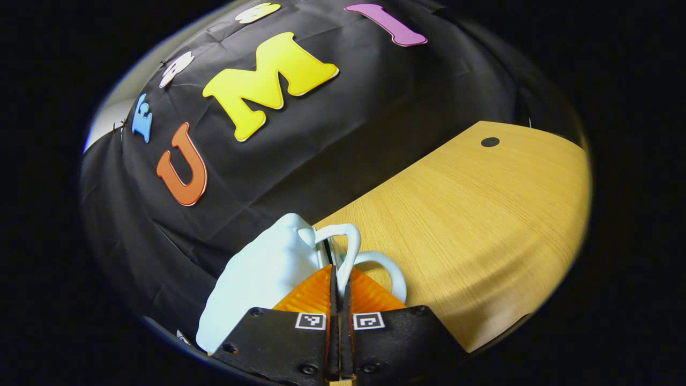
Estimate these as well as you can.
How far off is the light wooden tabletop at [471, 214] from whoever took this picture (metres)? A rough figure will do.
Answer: about 0.22 metres
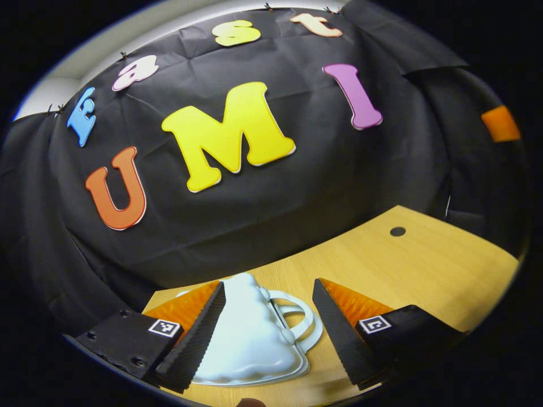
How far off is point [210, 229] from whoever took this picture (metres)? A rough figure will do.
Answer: about 0.53 metres
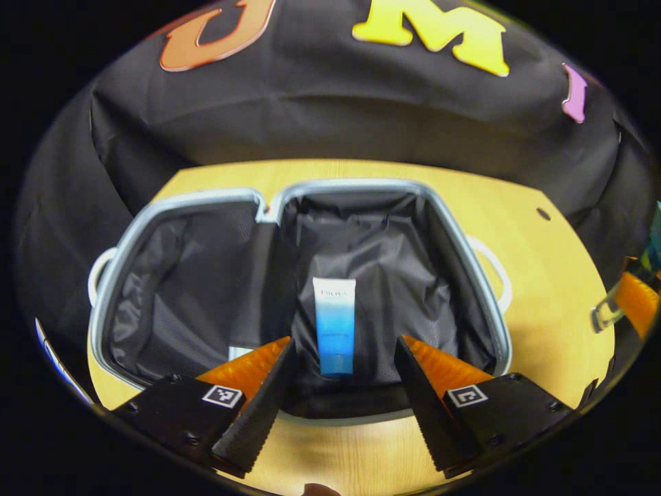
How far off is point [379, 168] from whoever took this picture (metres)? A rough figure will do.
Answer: about 0.46 metres
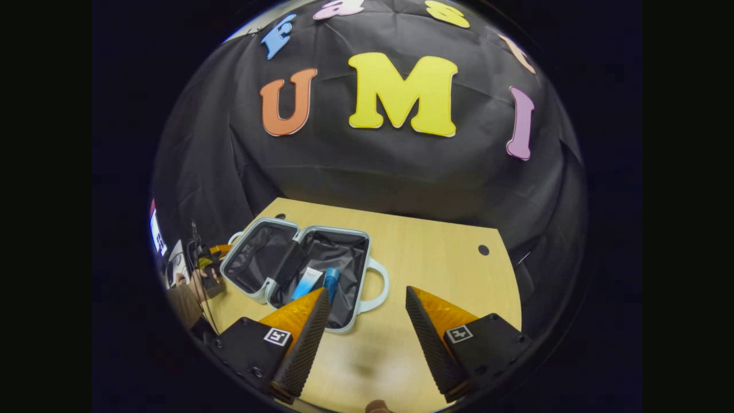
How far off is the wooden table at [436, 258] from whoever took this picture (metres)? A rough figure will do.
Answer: about 0.55 metres
